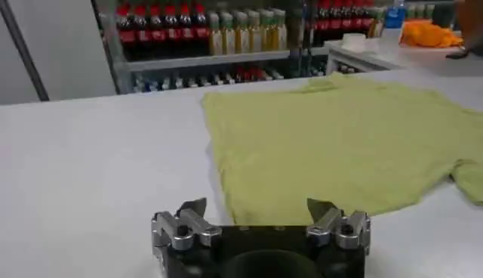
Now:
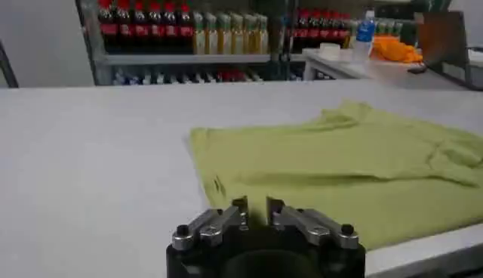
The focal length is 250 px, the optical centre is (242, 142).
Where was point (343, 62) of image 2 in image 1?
[369, 52]
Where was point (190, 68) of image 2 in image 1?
[208, 70]
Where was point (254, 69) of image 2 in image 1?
[274, 67]
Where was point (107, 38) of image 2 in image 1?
[126, 45]
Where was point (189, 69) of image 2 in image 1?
[207, 70]
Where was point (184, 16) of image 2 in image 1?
[200, 18]
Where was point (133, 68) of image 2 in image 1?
[153, 73]
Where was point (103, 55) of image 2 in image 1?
[123, 63]
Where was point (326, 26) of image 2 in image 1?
[348, 15]
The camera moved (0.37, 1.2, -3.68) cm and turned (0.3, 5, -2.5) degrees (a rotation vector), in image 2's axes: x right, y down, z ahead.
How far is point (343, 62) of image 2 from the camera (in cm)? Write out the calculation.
In image 1: (369, 52)
Lens distortion: small
With the camera's turn undone = (369, 52) rotated by (-0.3, -5, 2.5) degrees = (346, 62)
Disparity in x = 346 − 343 = 3 px, too small to triangulate
Depth ≈ 110.8 cm
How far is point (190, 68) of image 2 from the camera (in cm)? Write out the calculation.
In image 1: (208, 70)
Lens distortion: small
With the camera's turn undone = (208, 70) rotated by (-0.3, -5, 2.5) degrees = (189, 68)
Disparity in x = 189 − 190 = -1 px, too small to triangulate
Depth ≈ 155.0 cm
